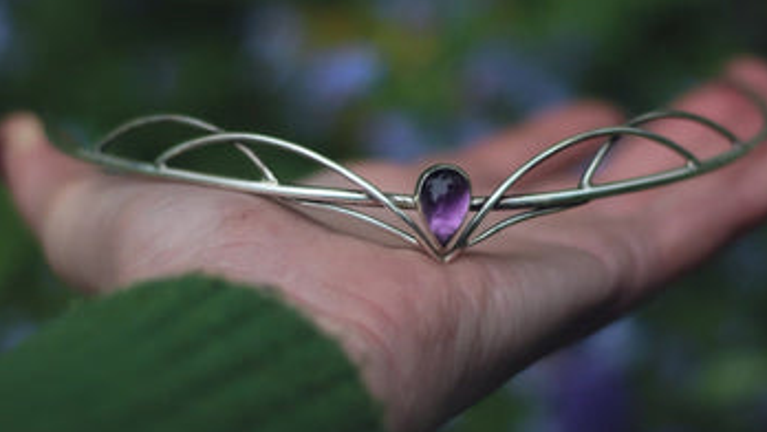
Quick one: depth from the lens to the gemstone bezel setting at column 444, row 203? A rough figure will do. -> 40 cm.
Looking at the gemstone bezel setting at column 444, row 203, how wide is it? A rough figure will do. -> 1 cm.
